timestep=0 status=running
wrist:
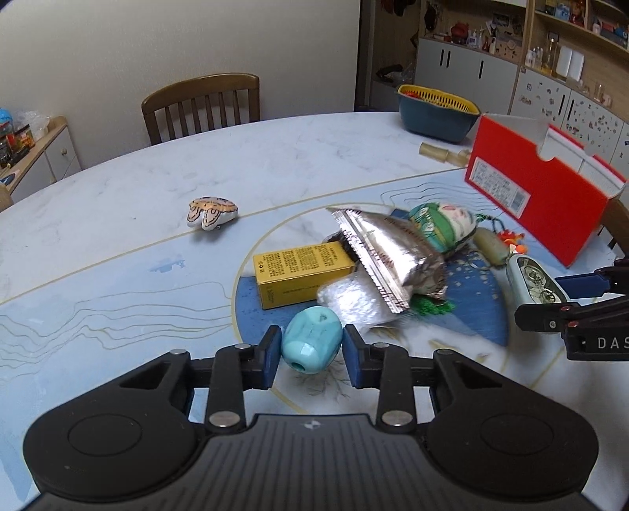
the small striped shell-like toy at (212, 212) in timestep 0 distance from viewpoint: 27 centimetres
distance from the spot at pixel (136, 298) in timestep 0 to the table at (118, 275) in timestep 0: 4 centimetres
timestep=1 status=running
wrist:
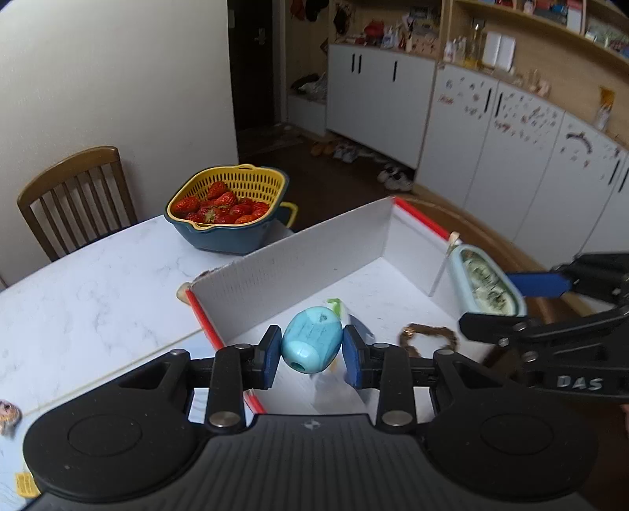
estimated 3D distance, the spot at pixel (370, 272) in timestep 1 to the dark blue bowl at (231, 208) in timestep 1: 22 centimetres
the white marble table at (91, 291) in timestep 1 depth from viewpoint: 37 centimetres
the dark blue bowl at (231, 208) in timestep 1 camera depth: 42 centimetres
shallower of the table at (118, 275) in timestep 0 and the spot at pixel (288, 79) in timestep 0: The table at (118, 275) in timestep 0
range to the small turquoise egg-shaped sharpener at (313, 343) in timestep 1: 14 centimetres
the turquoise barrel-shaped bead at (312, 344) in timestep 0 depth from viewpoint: 14 centimetres
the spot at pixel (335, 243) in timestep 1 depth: 35 centimetres
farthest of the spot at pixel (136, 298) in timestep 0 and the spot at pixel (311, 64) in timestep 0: The spot at pixel (311, 64) in timestep 0
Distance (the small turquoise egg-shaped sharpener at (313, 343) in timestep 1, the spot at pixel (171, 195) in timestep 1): 125 centimetres
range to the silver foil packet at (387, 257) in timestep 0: 20 centimetres
